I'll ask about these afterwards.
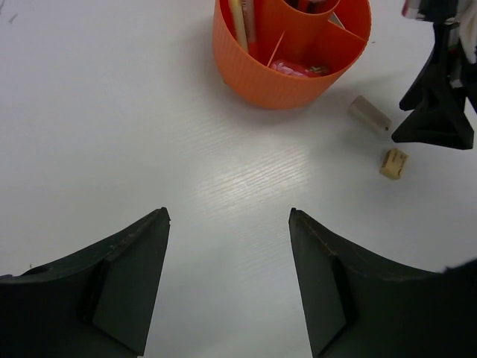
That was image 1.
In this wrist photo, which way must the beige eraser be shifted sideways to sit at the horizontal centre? left
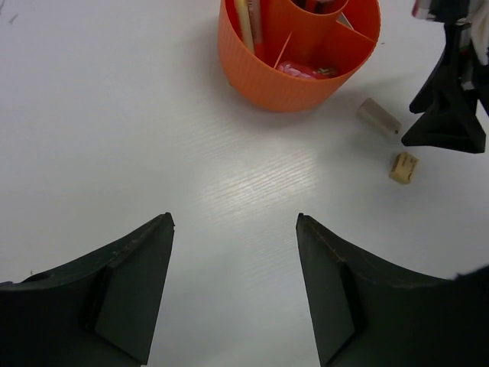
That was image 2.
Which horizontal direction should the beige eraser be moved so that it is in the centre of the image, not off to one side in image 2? left
